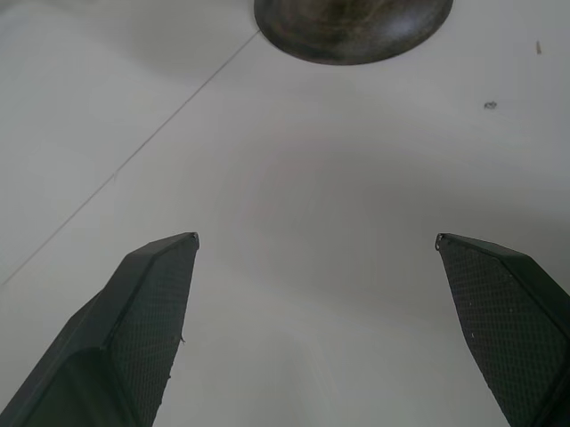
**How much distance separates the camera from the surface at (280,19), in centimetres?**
29.4 cm.

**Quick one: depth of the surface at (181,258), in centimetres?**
8.7 cm.

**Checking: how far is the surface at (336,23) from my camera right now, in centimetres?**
27.9 cm.

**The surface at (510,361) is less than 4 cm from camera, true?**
No.

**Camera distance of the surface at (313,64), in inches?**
11.1 in.

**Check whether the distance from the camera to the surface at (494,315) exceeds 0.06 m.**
Yes.

